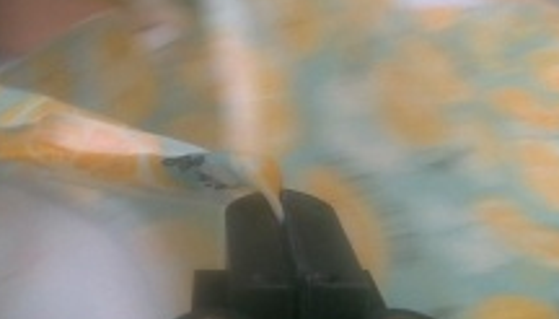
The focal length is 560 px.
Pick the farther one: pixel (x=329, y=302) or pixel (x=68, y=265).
pixel (x=68, y=265)
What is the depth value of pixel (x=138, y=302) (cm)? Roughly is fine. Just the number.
23
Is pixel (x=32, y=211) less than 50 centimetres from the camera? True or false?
True
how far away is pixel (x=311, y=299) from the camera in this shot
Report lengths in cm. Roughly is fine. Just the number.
8
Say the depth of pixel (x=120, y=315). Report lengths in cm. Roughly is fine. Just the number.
23
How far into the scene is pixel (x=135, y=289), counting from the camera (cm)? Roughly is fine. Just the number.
24
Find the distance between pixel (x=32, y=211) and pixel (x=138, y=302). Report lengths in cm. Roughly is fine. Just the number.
7
